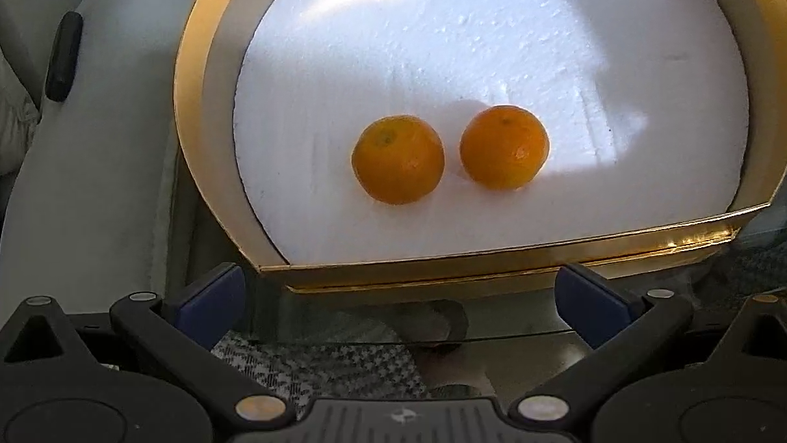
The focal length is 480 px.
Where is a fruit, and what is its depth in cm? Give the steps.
Pixel: (397, 156)
Edges: (357, 180), (439, 139)
Size in the image = √((439 - 357)² + (180 - 139)²) = 92 px
Actual size ≈ 4.8 cm
Depth = focal length × actual size / size in the image = 480 × 4.8 / 92 = 25.0 cm
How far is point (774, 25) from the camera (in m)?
0.22
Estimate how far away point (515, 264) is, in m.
0.20
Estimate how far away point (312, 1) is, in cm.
35.7
